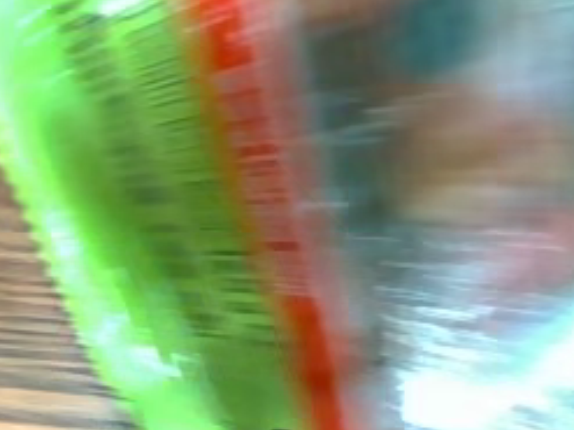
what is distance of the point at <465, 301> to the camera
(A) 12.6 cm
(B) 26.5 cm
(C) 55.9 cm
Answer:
(A) 12.6 cm
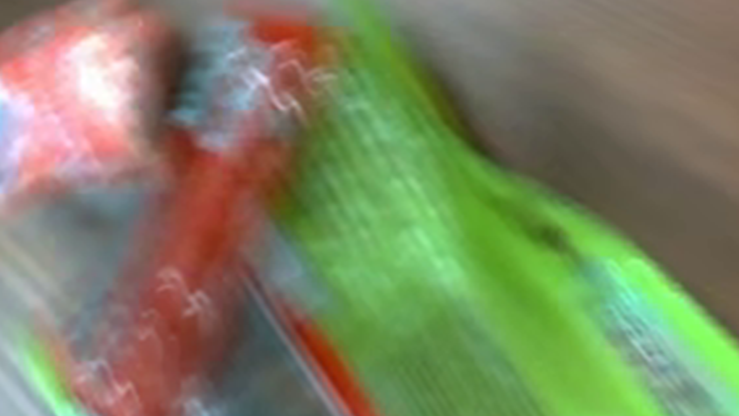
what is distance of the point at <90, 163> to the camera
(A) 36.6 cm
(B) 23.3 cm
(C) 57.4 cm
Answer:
(B) 23.3 cm
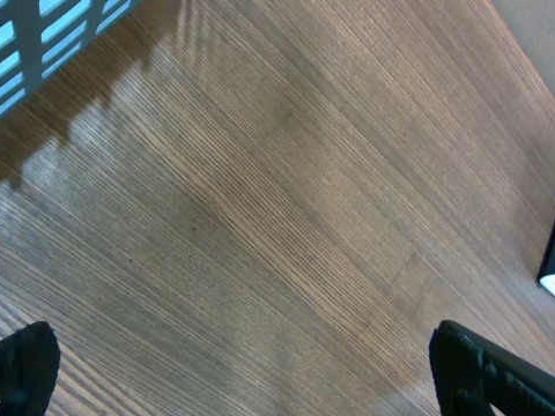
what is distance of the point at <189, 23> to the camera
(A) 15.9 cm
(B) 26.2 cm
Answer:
(B) 26.2 cm
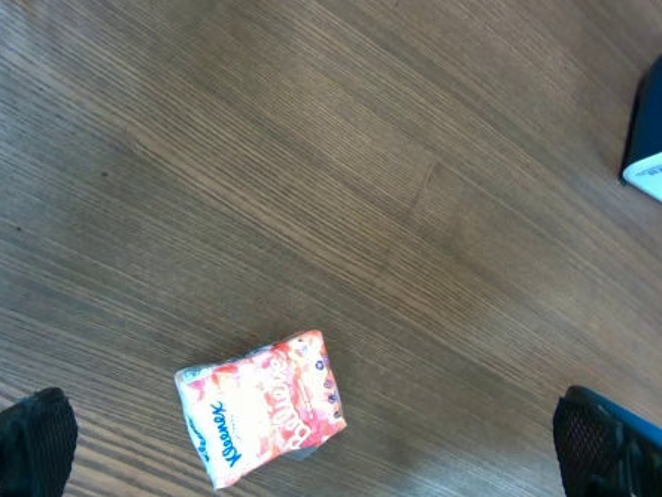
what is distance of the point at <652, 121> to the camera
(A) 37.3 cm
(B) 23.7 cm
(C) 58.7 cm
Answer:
(A) 37.3 cm
